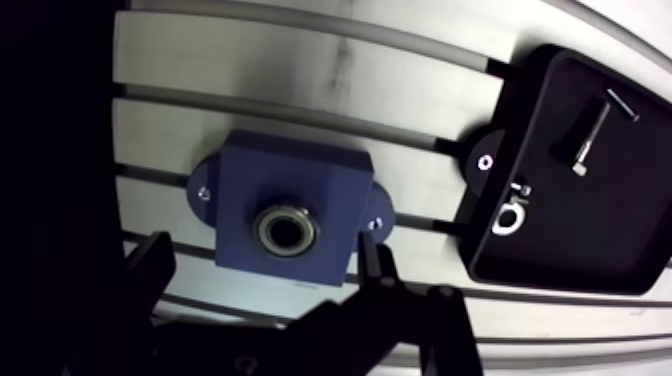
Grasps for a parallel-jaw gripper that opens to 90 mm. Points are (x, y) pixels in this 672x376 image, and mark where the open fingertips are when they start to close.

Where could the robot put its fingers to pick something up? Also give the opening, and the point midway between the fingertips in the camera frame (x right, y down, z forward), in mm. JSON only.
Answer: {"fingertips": [[212, 192], [370, 221]], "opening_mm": 90, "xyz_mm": [-23, 5, 211]}

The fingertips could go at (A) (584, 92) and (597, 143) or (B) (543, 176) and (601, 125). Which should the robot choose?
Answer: A

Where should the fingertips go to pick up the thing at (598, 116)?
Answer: [[583, 92], [601, 139]]

